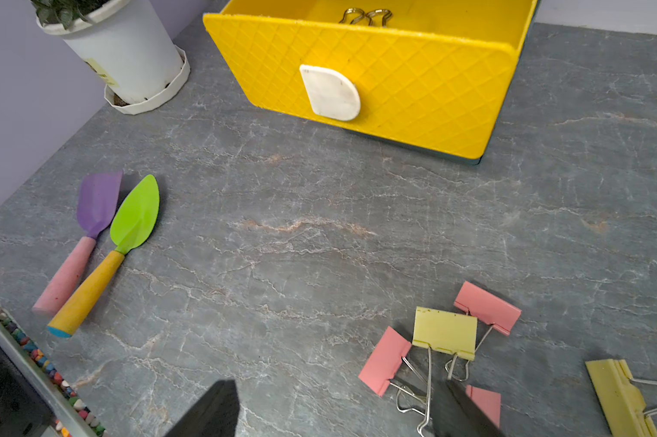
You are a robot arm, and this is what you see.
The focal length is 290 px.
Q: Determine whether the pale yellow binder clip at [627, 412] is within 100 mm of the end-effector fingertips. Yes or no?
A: No
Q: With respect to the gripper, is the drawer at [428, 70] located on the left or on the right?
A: My answer: right.
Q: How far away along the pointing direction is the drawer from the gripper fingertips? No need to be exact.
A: About 102 mm.
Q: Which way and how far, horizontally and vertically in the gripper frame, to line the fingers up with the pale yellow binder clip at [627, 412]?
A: Go 216 mm right and 117 mm down.
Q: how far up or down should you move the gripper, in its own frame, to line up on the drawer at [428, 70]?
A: The gripper should go 92 mm up.
